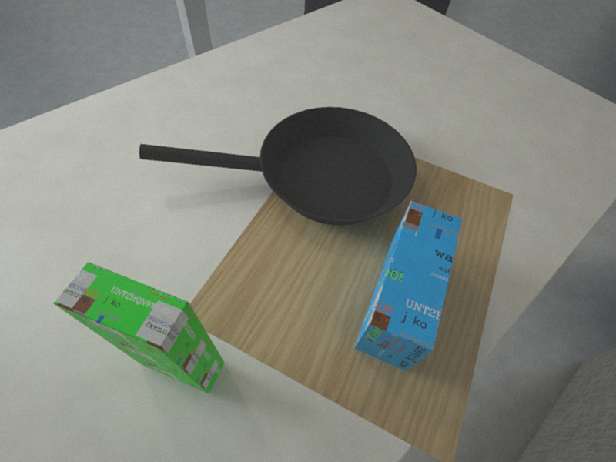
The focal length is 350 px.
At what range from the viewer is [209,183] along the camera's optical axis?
0.56 meters

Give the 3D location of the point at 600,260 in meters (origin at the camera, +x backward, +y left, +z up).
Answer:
(-1.381, -1.139, -0.116)

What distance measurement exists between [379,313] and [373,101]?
0.48 metres

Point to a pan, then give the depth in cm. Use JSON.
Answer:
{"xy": [322, 164], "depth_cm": 58.9}

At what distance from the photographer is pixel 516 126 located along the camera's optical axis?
67.7cm

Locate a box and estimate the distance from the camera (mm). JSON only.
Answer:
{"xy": [144, 325], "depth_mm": 246}

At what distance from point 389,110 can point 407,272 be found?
409 mm

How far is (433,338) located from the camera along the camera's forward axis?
0.35 metres

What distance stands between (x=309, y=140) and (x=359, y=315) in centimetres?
32.0

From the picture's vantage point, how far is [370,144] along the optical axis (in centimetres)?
61.5

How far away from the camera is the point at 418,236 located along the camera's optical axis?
0.41 metres

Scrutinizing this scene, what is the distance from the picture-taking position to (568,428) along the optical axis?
0.92 m

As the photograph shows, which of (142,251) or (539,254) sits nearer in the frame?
(142,251)

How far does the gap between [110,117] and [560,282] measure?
59.57 inches

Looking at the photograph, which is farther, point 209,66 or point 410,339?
point 209,66

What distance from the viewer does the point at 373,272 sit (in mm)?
487

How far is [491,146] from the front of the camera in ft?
2.11

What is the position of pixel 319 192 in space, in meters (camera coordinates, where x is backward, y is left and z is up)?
(-0.556, -0.019, 0.061)
